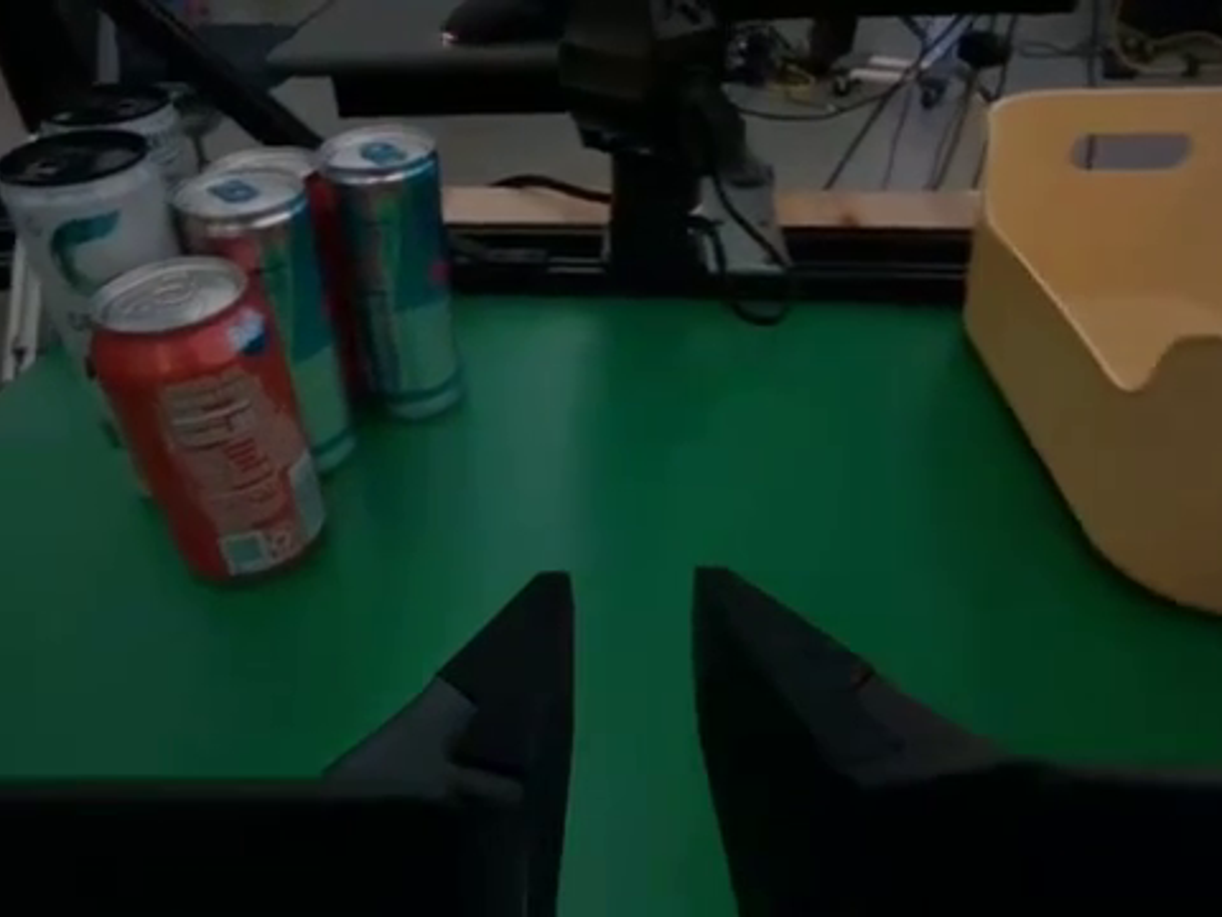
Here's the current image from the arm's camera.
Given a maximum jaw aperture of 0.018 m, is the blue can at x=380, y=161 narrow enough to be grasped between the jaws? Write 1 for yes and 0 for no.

0

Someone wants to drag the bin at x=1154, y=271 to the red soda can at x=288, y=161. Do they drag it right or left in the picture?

left

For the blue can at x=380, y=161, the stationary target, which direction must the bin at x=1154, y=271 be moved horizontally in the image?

left

